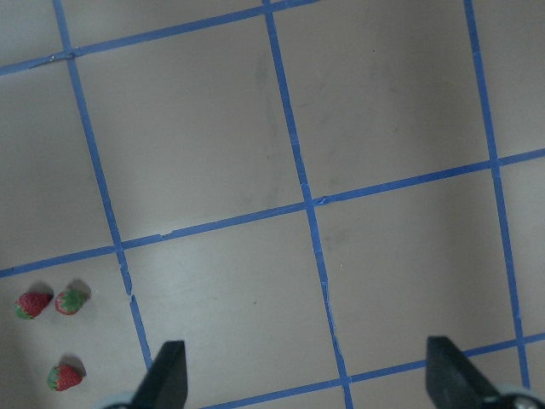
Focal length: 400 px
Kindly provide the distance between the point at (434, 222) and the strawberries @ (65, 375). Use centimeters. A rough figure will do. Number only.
50
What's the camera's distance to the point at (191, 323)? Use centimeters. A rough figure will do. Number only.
51
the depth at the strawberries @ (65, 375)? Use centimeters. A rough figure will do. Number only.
49
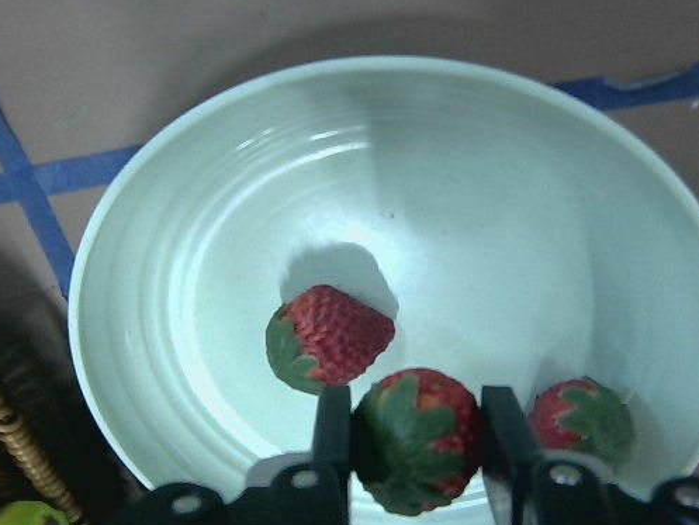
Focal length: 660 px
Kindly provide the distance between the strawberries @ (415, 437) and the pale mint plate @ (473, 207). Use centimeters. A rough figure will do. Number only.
7
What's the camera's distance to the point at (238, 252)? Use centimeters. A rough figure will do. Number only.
20
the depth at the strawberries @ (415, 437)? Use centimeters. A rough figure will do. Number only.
14
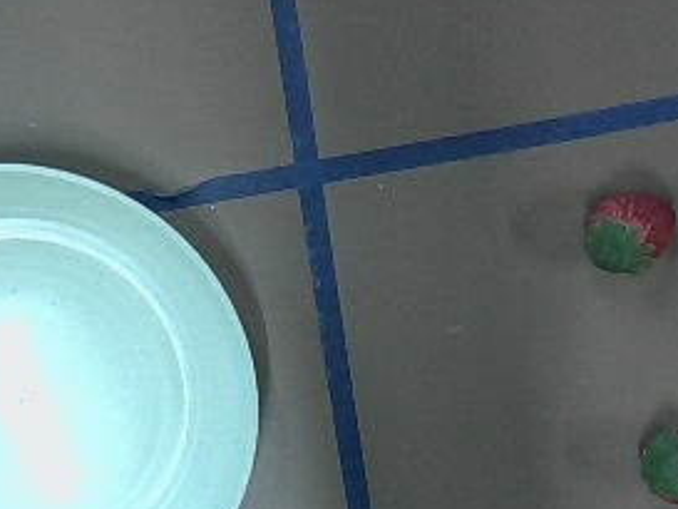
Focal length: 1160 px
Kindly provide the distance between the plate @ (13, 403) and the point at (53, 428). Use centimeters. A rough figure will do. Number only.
2
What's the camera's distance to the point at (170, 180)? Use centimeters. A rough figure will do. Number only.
47
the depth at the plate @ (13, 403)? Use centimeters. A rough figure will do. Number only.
46
